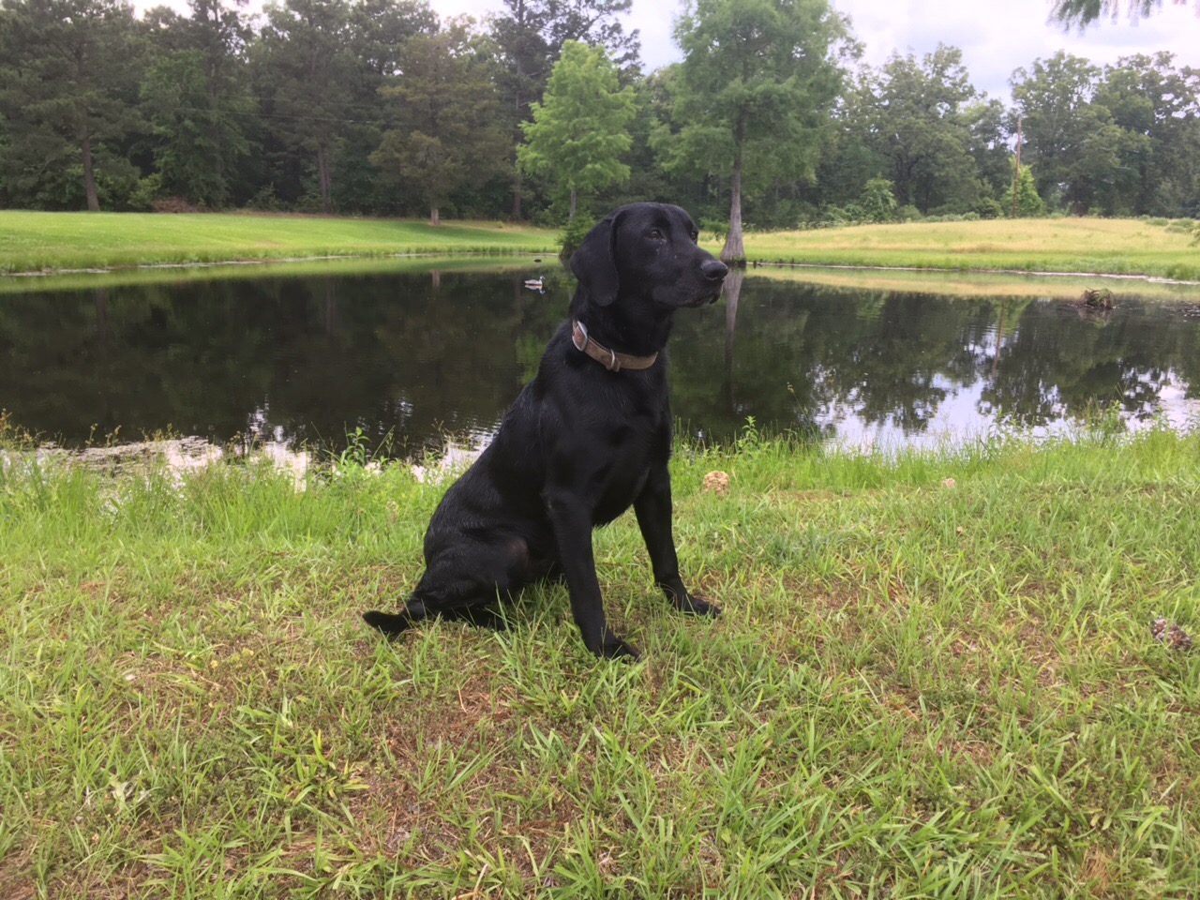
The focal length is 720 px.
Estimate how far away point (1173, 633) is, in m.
2.631
